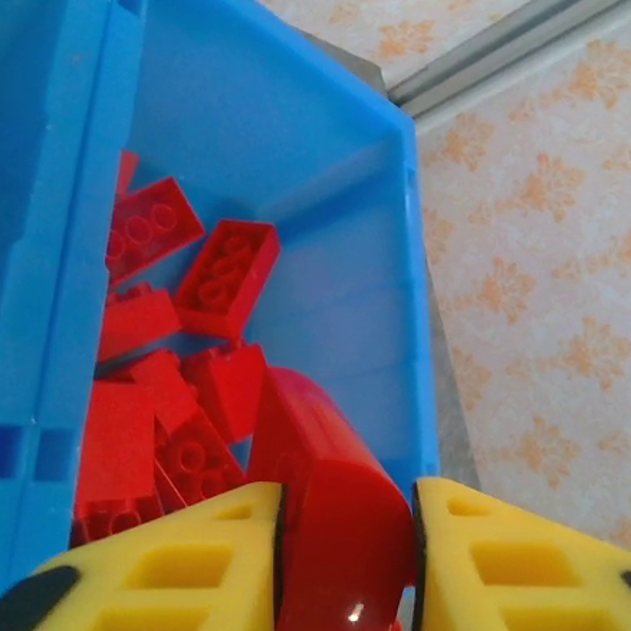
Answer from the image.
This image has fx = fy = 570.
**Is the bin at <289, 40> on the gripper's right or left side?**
Pretty sure it's left.

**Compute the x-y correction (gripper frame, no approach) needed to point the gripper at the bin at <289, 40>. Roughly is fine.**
Shift 2 cm left and 7 cm up.

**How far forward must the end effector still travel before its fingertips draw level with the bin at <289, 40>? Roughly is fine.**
The bin at <289, 40> is 18 cm ahead.

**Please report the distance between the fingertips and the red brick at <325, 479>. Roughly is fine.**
It's 2 cm.

